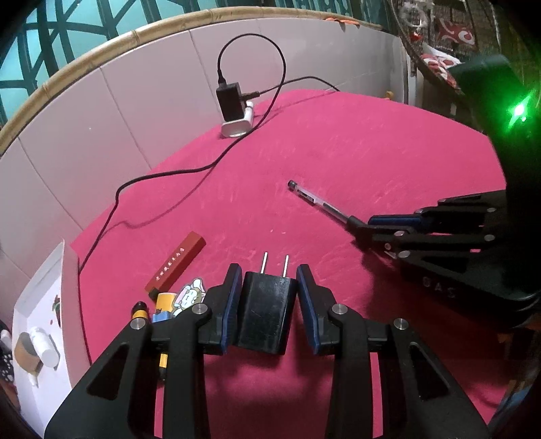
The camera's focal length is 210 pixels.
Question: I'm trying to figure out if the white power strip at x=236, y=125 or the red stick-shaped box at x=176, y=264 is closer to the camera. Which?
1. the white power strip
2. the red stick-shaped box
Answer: 2. the red stick-shaped box

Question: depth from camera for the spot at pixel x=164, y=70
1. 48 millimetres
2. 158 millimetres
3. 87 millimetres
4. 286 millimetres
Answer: 4. 286 millimetres

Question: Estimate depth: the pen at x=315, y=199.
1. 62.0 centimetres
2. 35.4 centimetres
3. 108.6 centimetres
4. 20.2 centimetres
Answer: 4. 20.2 centimetres

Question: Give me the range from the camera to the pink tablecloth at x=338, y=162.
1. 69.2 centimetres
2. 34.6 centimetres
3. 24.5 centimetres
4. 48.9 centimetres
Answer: 3. 24.5 centimetres

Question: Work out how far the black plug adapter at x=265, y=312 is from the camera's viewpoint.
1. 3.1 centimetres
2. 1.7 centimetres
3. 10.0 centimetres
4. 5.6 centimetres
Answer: 3. 10.0 centimetres

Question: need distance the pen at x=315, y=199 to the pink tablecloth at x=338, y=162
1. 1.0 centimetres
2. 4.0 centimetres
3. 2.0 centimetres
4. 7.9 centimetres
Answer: 4. 7.9 centimetres

